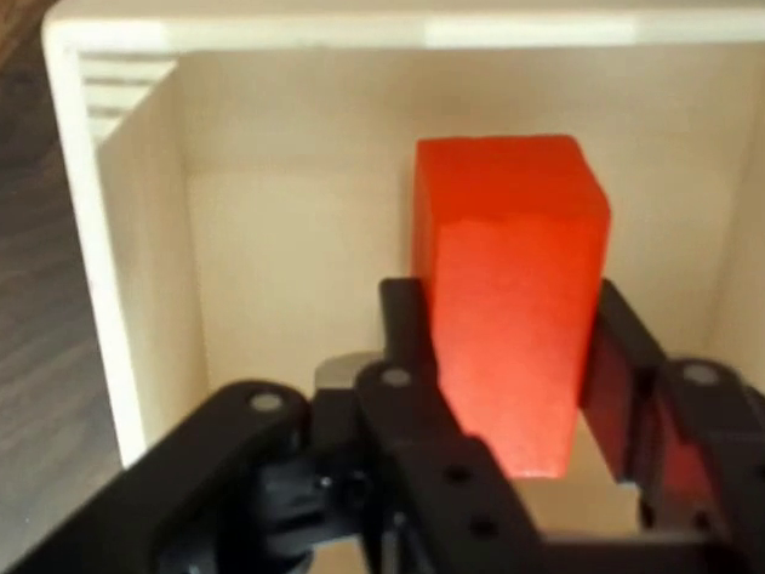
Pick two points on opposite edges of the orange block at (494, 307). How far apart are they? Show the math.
True size ≈ 2.8 cm
Endpoints: (428, 307), (595, 307)
Apparent size = 595 − 428 = 167 px
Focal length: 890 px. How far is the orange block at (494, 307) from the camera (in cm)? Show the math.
Distance from the camera = focal length × true size / apparent size = 890 × 2.8 / 167 = 14.9 cm
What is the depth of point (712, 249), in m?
0.20
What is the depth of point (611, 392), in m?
0.14
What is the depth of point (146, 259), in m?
0.16
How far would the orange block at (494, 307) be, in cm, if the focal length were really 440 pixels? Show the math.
Distance from the camera = focal length × true size / apparent size = 440 × 2.8 / 167 = 7.4 cm
